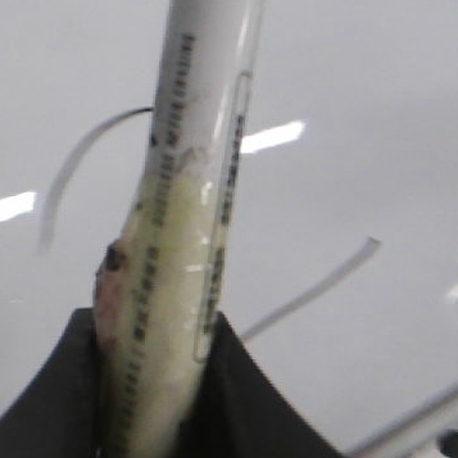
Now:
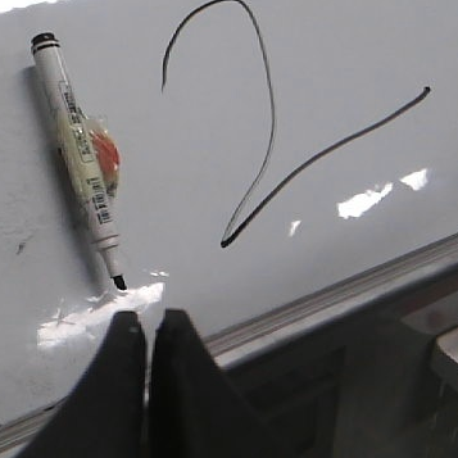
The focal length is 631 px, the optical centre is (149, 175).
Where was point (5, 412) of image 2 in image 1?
out of view
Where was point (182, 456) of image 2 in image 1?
on the gripper
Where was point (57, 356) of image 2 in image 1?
out of view
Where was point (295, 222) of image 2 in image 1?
hidden
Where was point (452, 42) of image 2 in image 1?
[408, 186]
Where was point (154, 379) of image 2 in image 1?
on the gripper
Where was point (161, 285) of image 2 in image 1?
out of view
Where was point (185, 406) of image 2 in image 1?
on the gripper
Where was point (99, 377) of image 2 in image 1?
on the gripper
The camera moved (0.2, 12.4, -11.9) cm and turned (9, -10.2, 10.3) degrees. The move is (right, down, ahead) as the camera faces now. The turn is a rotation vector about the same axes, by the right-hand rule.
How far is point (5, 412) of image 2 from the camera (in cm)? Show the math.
Match in image 1: out of view, so can't triangulate
Depth by eye ≈ 29.4 cm
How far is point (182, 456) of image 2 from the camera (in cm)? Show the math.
Match in image 1: it moves with the camera, so can't triangulate
Depth by eye ≈ 7.5 cm
